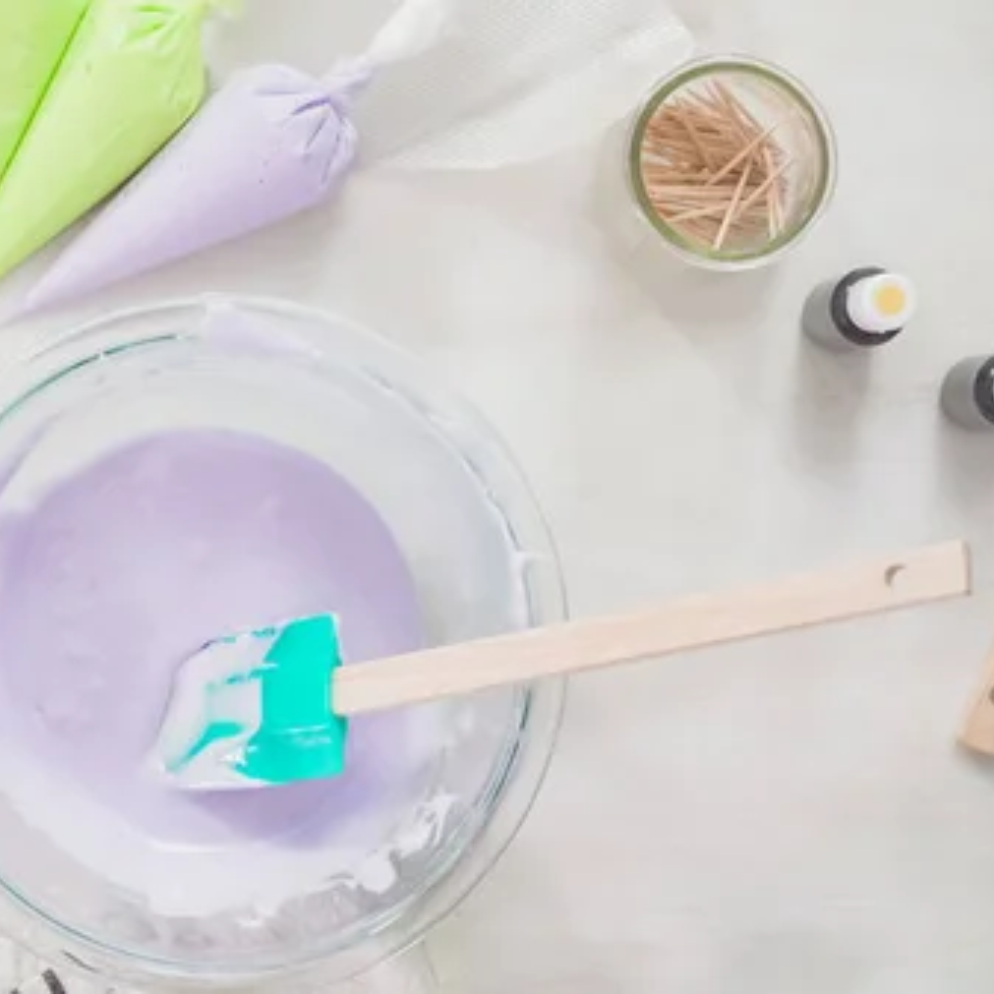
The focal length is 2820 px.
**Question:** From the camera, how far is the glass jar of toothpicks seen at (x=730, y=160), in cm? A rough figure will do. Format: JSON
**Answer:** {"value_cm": 105}

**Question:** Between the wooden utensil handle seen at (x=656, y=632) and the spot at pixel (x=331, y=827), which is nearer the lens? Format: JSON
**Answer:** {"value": "wooden utensil handle seen at (x=656, y=632)"}

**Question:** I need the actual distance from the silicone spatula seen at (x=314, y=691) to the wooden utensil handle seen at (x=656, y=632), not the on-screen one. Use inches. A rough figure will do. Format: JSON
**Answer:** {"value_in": 6}

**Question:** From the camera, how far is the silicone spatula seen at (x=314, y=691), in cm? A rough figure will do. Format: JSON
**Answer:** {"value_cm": 92}

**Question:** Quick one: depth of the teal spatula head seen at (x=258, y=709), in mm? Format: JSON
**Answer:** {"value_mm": 940}

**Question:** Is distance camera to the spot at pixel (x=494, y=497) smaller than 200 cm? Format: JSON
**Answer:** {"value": true}

